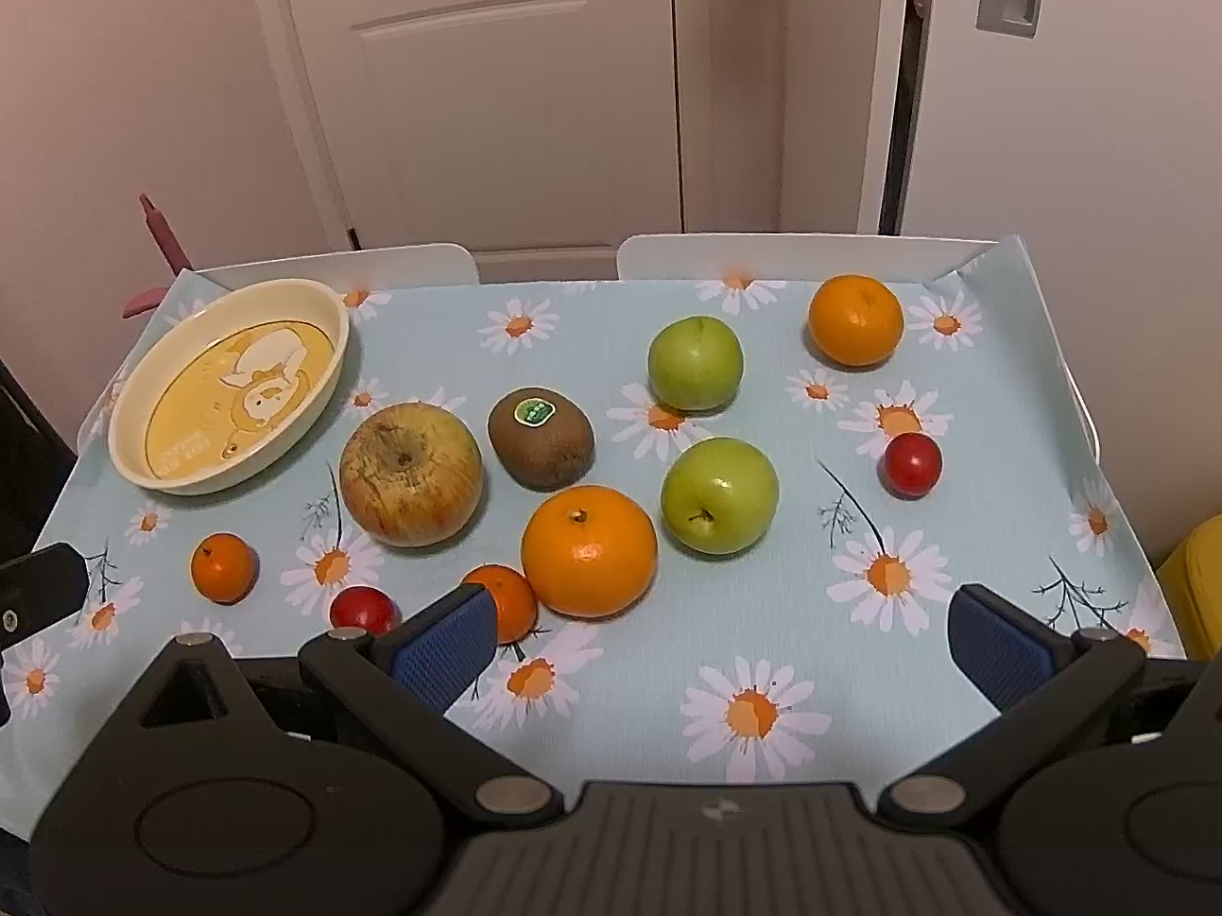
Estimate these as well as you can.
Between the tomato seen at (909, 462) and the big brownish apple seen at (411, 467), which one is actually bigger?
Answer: the big brownish apple
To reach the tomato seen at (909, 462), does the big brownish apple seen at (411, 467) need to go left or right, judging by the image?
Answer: right
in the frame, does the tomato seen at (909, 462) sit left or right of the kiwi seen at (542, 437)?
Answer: right
